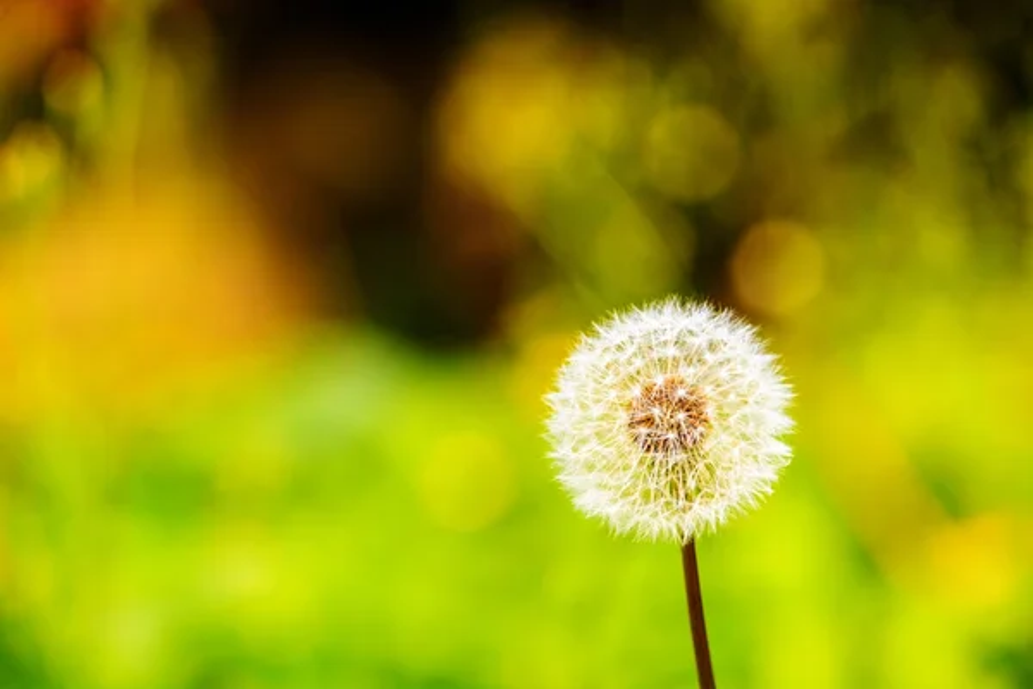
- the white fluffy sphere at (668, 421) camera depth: 299 mm.
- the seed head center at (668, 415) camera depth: 300 mm.
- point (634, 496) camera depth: 295 mm.
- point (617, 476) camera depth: 303 mm.
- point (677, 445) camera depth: 295 mm.
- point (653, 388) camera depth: 307 mm.
